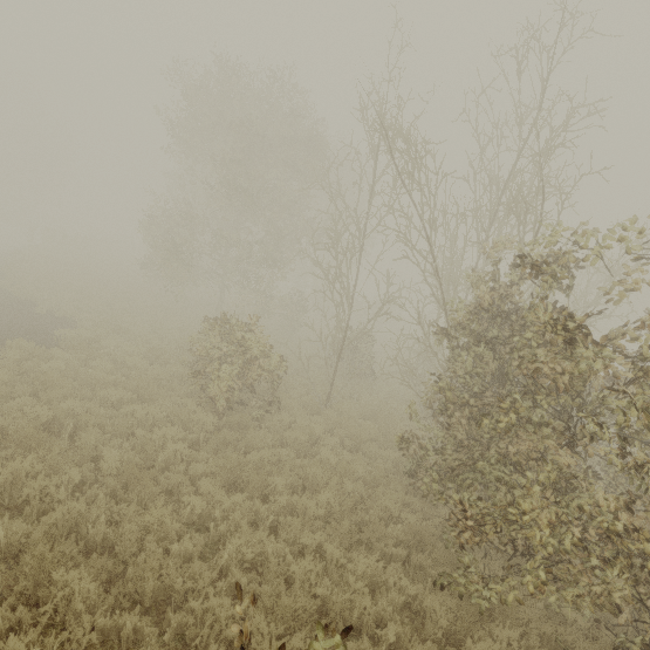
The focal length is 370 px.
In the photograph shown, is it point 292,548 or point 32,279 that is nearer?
point 292,548

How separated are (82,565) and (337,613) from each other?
11.2ft

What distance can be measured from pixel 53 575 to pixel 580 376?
721 centimetres

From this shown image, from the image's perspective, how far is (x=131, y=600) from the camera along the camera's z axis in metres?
4.94

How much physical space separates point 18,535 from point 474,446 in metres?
7.22

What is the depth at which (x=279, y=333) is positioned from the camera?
23.0 metres

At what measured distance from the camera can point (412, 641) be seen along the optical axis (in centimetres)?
496

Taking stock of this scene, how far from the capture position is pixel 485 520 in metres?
5.41

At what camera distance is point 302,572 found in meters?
5.57

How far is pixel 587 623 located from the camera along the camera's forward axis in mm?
6101

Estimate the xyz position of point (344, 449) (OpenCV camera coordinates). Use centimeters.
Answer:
(62, 373, 1109)

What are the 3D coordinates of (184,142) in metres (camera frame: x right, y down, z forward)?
(-8.03, -10.47, 22.13)

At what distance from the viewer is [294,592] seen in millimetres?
5414

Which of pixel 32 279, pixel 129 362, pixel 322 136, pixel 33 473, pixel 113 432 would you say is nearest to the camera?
pixel 33 473

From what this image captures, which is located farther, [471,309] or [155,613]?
[471,309]

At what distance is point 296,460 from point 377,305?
3166cm

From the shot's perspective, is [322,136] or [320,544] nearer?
[320,544]

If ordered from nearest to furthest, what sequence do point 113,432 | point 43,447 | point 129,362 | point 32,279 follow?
point 43,447, point 113,432, point 129,362, point 32,279

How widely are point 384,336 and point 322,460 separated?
29.2 m

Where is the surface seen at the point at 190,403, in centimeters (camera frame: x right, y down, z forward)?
(-349, 206, 984)

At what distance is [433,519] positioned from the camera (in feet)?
26.3
